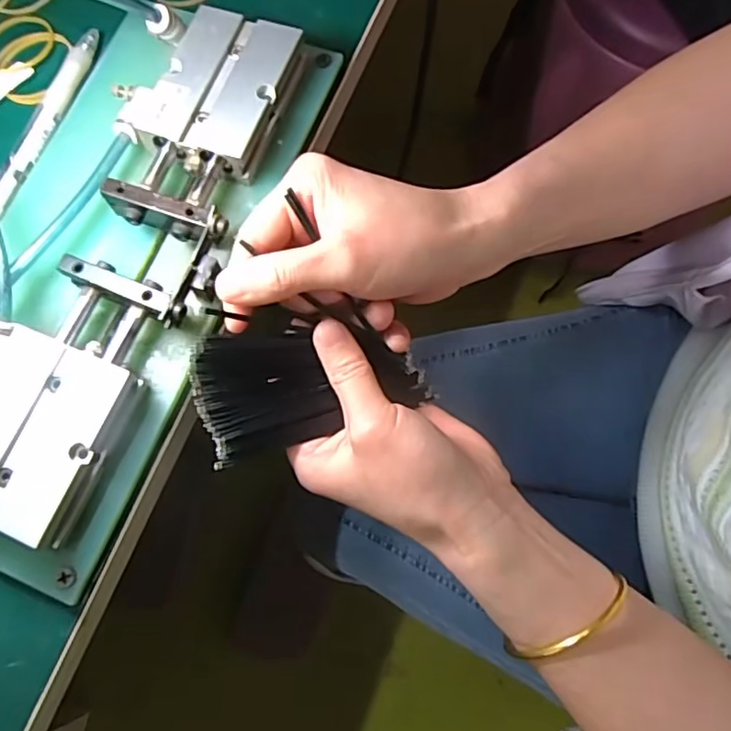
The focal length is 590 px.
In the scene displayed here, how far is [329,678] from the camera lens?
2.939ft

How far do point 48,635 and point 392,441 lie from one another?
156mm

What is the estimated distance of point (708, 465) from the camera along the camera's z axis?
33.2 cm

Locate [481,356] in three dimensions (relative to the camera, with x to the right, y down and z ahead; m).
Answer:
(0.093, -0.007, 0.491)

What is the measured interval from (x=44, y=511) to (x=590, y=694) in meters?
0.224

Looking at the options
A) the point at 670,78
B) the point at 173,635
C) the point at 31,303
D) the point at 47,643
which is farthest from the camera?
the point at 173,635

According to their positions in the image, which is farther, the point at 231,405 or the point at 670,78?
the point at 670,78

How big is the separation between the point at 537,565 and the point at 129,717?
0.826m

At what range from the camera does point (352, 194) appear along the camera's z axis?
23.8 cm

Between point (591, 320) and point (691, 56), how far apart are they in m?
0.220

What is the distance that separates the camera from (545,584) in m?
0.242

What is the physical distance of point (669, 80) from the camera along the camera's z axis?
0.971 feet

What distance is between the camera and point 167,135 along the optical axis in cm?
26.2

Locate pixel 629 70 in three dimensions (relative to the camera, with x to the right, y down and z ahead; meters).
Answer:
(0.277, -0.313, 0.647)

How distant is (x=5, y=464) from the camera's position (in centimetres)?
22.3

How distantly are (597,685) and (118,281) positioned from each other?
0.830 feet

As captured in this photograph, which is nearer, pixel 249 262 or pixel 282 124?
pixel 249 262

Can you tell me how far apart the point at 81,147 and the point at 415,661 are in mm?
884

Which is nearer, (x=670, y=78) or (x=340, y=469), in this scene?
(x=340, y=469)

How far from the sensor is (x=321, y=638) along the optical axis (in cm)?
93.0

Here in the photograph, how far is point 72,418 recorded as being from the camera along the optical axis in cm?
22.6

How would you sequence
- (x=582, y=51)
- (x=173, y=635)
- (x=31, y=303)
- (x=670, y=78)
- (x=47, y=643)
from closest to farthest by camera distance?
(x=47, y=643) < (x=31, y=303) < (x=670, y=78) < (x=582, y=51) < (x=173, y=635)

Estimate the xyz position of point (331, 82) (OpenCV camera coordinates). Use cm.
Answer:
(-1.8, -14.1, 29.5)
